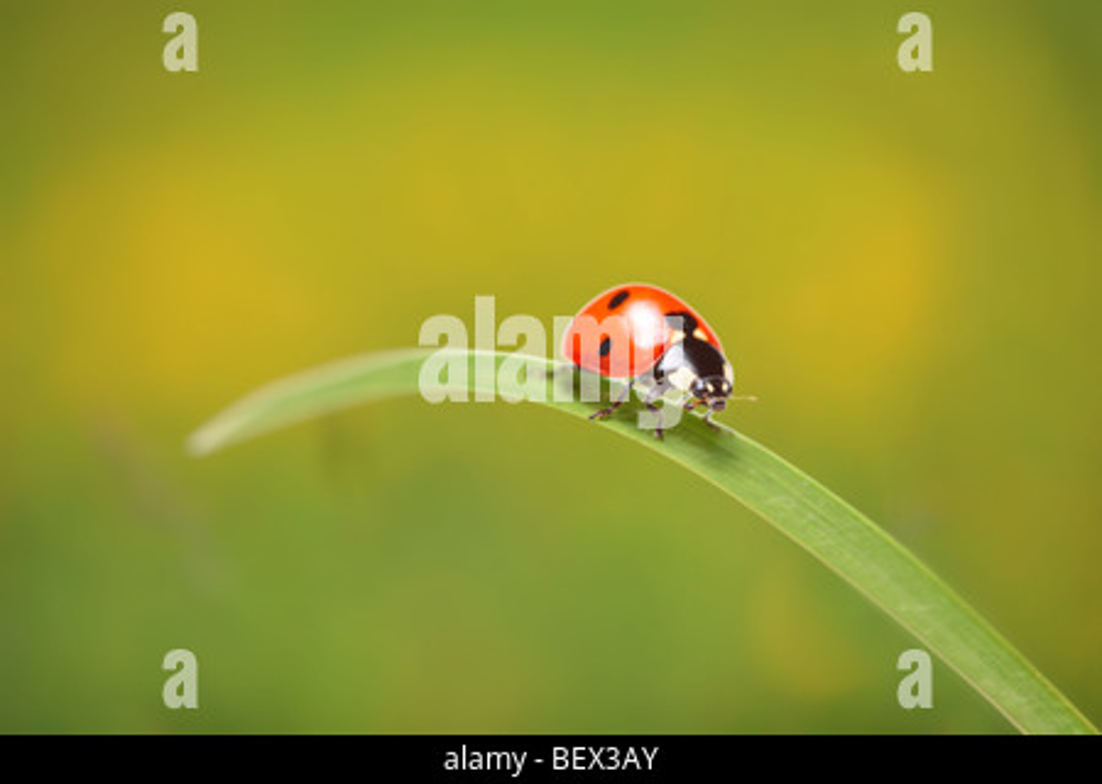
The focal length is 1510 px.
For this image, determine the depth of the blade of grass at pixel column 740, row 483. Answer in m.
0.055 meters
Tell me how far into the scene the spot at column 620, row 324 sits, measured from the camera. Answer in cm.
6.1 centimeters
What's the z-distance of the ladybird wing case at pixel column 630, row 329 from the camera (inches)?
2.4 inches
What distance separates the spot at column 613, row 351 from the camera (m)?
0.060 meters
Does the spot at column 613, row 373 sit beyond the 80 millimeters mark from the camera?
no
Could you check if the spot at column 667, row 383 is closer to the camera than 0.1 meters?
yes
